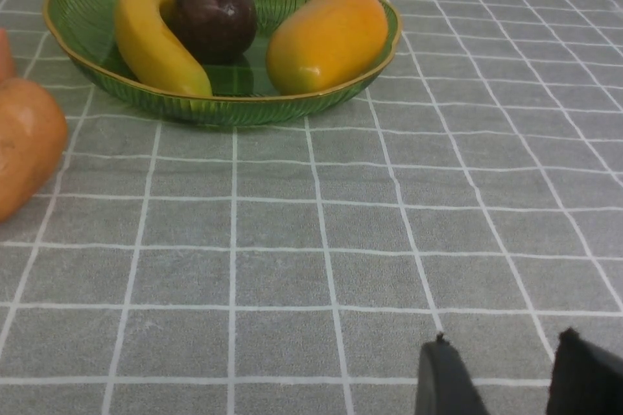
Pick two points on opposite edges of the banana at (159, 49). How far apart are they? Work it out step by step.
True size ≈ 3.9 cm
Edge pixels: (127, 64), (179, 41)
Apparent size = √((179 − 127)² + (64 − 41)²) = 57 px
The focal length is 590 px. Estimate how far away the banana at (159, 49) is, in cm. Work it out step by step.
Depth = focal length × true size ÷ apparent size = 590 × 3.9 ÷ 57 = 40.4 cm
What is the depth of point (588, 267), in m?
0.315
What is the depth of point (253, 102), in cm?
35.3
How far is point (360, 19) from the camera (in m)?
0.396
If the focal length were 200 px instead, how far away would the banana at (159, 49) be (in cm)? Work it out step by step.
Depth = focal length × true size ÷ apparent size = 200 × 3.9 ÷ 57 = 13.7 cm
